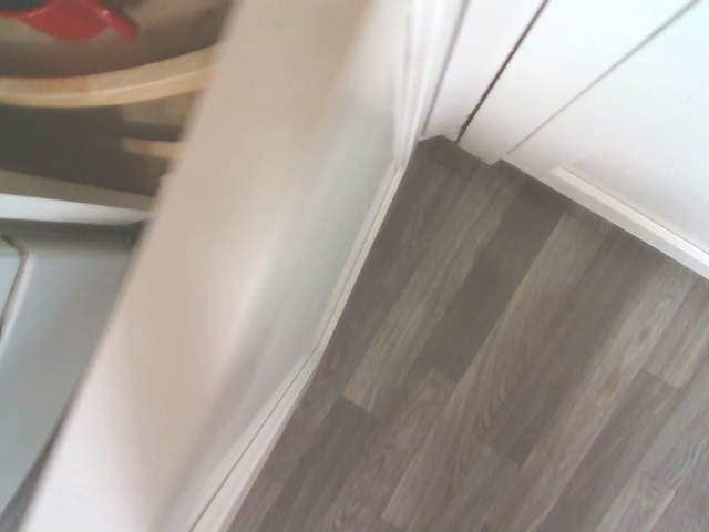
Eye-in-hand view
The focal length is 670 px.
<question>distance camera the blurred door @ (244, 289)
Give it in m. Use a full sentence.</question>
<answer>The blurred door @ (244, 289) appears at a camera distance of 0.106 metres.</answer>
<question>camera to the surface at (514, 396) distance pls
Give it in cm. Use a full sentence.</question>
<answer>Measured from the camera, the surface at (514, 396) is 89.2 centimetres away.</answer>
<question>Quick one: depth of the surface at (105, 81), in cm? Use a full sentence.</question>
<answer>Looking through the camera, the surface at (105, 81) is about 44.9 centimetres away.</answer>
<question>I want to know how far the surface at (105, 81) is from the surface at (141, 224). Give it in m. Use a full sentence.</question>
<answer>The 3D distance between the surface at (105, 81) and the surface at (141, 224) comes to 0.468 metres.</answer>
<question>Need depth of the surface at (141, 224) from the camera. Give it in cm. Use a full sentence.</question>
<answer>Along the camera's viewing axis, the surface at (141, 224) is 89.6 centimetres out.</answer>
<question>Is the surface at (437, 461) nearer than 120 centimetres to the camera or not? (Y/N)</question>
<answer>Y</answer>
